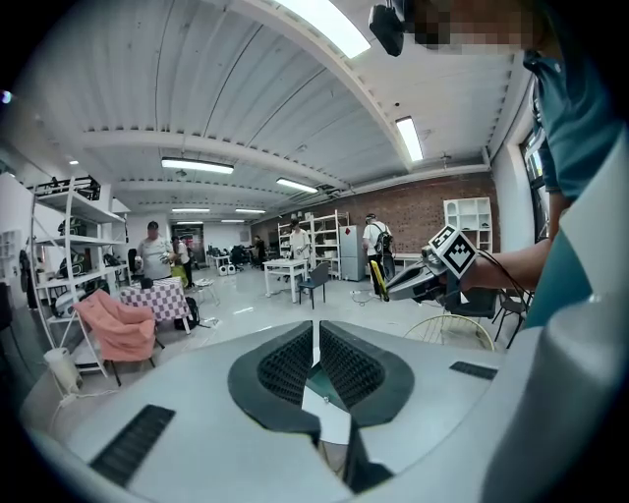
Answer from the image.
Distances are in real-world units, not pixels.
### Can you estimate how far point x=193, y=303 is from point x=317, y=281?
2.41 meters.

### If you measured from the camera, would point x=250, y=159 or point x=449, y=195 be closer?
Point x=250, y=159.

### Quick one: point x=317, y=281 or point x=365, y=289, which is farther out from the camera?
Point x=365, y=289.

